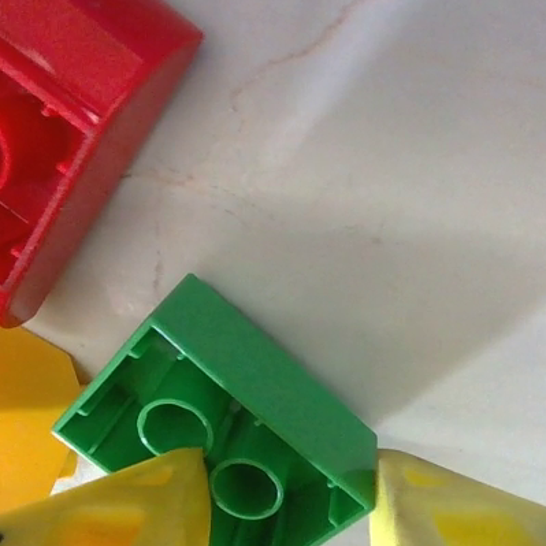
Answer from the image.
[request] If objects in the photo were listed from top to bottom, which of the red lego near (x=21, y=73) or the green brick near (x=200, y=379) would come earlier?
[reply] The red lego
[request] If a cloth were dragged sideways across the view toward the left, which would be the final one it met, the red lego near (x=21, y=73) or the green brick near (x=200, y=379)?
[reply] The red lego
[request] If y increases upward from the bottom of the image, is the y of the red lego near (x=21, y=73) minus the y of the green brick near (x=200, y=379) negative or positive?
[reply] Positive
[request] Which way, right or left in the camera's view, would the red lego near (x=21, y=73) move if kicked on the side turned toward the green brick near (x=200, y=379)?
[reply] Left
